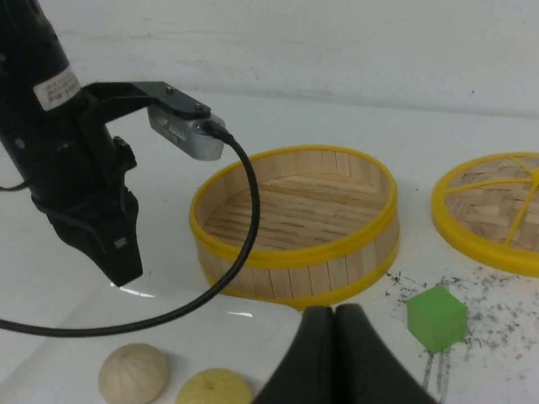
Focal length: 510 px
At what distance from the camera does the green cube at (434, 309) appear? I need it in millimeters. 408 millimeters
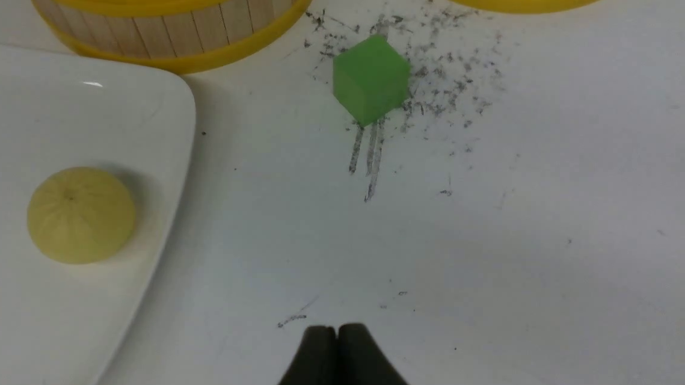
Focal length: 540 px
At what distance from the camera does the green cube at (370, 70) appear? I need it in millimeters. 324 millimeters
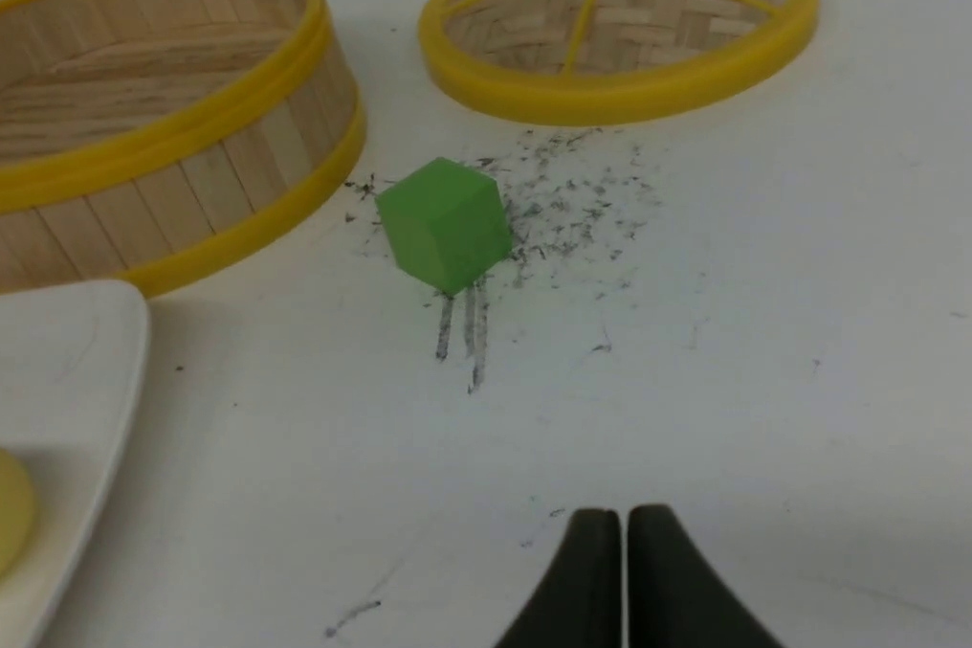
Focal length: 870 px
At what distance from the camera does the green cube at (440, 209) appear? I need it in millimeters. 315 millimeters
